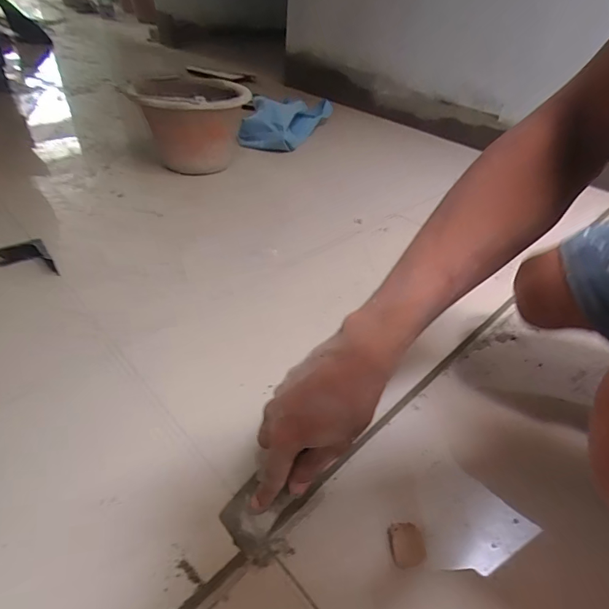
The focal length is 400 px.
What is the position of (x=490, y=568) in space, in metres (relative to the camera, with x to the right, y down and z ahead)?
(0.169, 0.239, 0.360)

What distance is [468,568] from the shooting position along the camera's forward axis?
1.182ft

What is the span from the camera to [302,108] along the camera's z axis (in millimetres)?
1176

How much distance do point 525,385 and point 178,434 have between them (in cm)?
44.6

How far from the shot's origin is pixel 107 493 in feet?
1.220

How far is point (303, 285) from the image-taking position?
659 millimetres

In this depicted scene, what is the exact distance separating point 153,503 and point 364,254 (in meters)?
0.511

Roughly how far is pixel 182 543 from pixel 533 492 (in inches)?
13.80

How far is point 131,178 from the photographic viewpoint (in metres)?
0.844

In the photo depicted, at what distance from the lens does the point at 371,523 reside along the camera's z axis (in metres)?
0.387

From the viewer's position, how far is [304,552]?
0.364m

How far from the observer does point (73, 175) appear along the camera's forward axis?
0.861 m

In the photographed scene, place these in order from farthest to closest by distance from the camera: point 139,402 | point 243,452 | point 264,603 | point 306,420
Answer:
point 139,402
point 243,452
point 264,603
point 306,420

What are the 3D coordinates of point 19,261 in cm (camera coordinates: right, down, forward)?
(-44.3, -6.7, 61.8)

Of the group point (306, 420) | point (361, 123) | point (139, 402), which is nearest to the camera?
point (306, 420)

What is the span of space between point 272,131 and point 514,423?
0.885m

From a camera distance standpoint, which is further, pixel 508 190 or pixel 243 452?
pixel 243 452

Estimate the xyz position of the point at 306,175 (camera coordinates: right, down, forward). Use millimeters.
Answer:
(5, -328, 1009)

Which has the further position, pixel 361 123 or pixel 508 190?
pixel 361 123

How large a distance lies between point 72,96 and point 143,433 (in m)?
1.417

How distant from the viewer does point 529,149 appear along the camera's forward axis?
30.0 centimetres

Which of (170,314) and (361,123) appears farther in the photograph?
(361,123)

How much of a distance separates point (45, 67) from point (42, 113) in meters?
0.601
